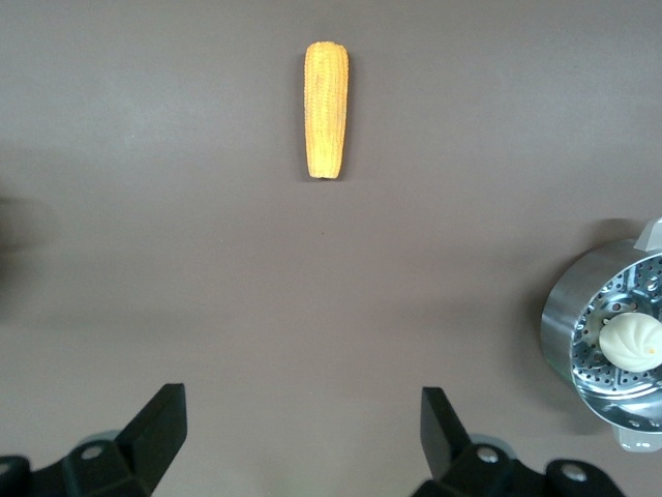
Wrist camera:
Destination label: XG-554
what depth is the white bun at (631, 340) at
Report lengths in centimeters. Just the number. 52.6
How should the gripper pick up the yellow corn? Grip gently across its narrow width
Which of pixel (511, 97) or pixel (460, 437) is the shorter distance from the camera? pixel (460, 437)
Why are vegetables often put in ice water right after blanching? To stop them cooking further
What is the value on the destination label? The destination label is XG-554.
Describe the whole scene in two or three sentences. A piece of yellow corn lies on a plain grey surface near the top of the view. On the right, partly cut off, is a silver metal container with holes in its base and a white swirled item inside. Two black gripper fingers reach in from the bottom edge.
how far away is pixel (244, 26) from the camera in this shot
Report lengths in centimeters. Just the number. 48.4
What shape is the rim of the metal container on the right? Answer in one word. Round
